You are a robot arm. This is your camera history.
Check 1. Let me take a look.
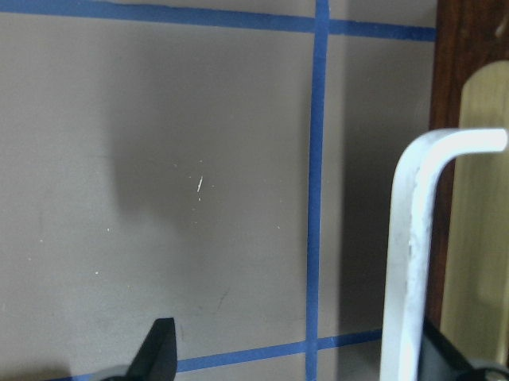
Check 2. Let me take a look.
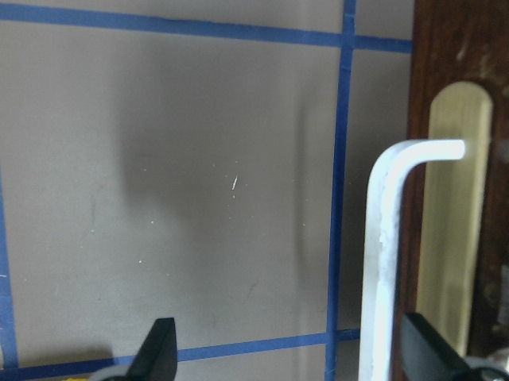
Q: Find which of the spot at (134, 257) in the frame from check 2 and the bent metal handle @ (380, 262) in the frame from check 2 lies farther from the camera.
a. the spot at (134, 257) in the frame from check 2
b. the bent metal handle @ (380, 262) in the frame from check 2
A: a. the spot at (134, 257) in the frame from check 2
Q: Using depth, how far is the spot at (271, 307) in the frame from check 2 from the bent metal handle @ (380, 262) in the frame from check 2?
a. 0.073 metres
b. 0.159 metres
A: b. 0.159 metres
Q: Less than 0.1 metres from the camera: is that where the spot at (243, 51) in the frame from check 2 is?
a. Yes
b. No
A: b. No
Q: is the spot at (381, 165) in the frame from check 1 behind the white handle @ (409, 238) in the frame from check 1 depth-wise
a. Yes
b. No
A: a. Yes
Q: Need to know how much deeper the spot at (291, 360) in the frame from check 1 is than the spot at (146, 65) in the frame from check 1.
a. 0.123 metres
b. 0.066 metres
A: b. 0.066 metres
